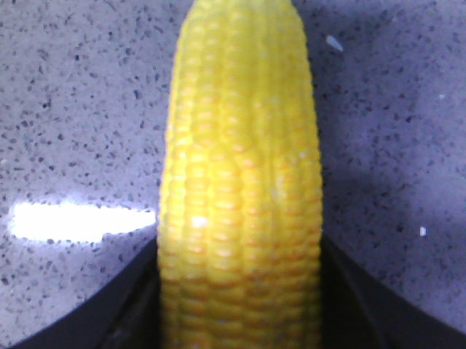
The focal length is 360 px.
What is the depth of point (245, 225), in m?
0.083
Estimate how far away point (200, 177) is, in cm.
8.5
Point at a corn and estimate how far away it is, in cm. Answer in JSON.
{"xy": [240, 189], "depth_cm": 8.3}
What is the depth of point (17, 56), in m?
0.133
